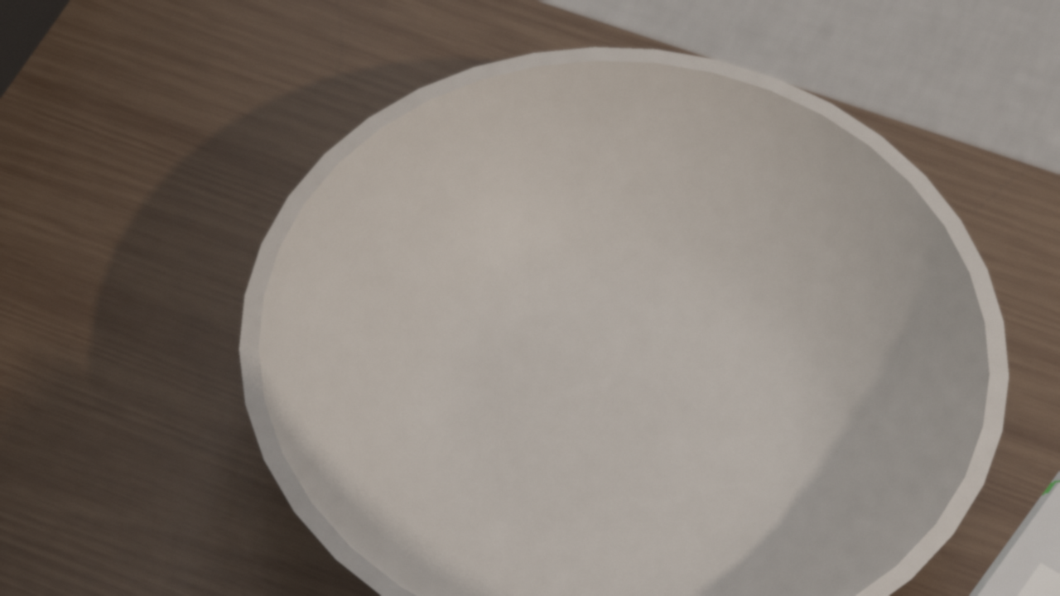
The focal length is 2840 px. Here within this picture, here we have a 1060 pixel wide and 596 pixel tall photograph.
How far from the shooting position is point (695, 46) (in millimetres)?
1754

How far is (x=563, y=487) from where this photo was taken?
46.3cm

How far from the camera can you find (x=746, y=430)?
0.47 metres

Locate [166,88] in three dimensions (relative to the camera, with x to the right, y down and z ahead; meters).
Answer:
(-0.066, -0.038, 0.517)

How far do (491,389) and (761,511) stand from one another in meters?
0.05

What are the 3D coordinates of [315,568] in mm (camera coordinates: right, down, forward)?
(-34, 44, 458)

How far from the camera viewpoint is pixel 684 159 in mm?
487

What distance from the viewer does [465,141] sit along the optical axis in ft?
1.58

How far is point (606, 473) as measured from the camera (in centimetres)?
46.5

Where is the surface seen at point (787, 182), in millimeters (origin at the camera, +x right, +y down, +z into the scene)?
(44, -20, 483)

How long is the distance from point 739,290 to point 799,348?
15mm

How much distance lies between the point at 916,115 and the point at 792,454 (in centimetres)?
127.9

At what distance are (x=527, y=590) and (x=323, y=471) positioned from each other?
38 millimetres

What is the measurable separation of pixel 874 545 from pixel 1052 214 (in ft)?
0.30

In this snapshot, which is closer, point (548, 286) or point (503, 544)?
point (503, 544)

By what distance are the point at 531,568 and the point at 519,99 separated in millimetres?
82

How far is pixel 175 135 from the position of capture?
1.675 feet

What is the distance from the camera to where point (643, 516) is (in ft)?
1.51

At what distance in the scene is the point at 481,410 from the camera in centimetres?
47.2

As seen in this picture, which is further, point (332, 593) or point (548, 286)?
point (548, 286)
